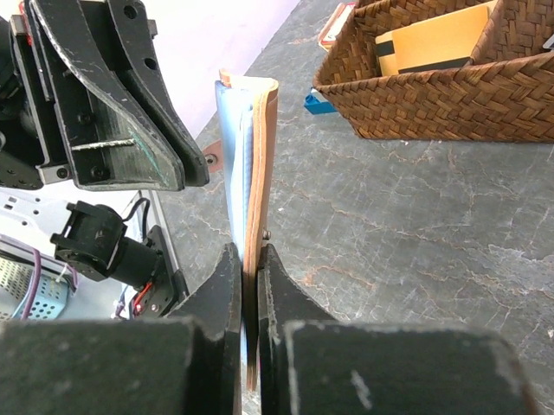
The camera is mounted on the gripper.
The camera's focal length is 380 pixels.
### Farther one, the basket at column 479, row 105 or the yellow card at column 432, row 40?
yellow card

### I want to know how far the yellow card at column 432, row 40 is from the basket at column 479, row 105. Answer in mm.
111

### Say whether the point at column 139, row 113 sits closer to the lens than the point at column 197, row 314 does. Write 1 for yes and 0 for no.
0

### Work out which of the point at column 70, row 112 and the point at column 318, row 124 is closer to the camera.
point at column 70, row 112

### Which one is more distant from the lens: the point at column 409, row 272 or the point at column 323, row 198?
point at column 323, row 198

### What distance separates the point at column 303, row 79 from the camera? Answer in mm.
537

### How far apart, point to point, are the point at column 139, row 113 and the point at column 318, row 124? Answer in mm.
313

